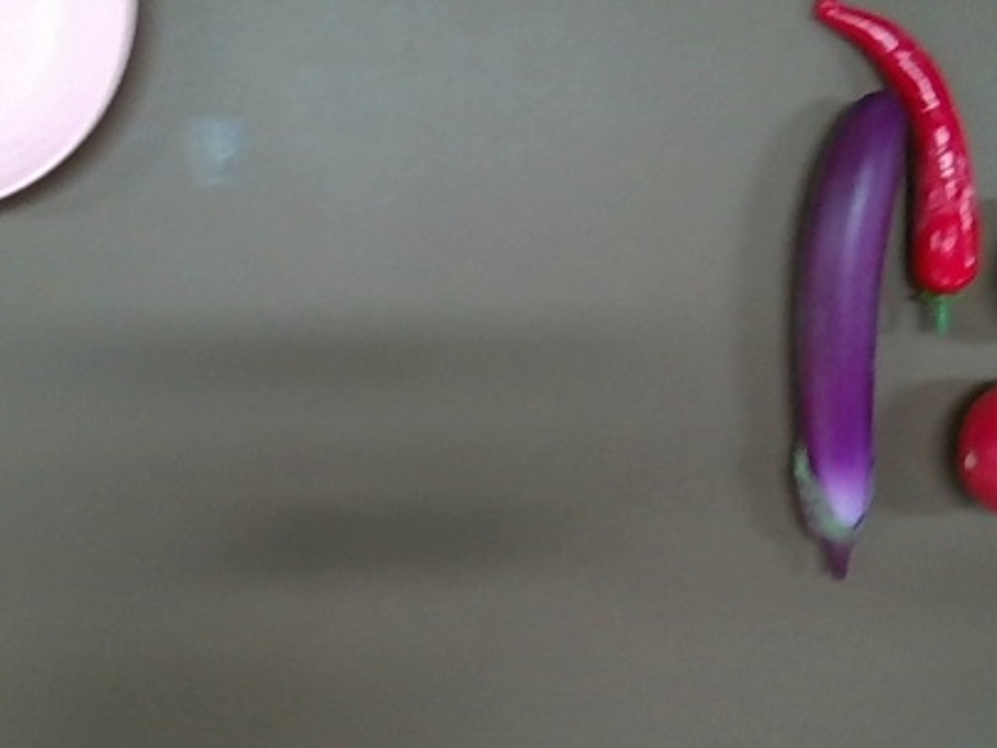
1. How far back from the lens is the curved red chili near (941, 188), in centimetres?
The curved red chili near (941, 188) sits about 46.9 centimetres away.
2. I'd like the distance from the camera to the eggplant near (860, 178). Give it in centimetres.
Close to 45.2 centimetres.
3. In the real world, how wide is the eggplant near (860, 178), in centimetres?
3.9 centimetres, roughly.
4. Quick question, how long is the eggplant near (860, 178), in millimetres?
226 millimetres.
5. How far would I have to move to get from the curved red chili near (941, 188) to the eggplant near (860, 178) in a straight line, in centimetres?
Close to 5.0 centimetres.
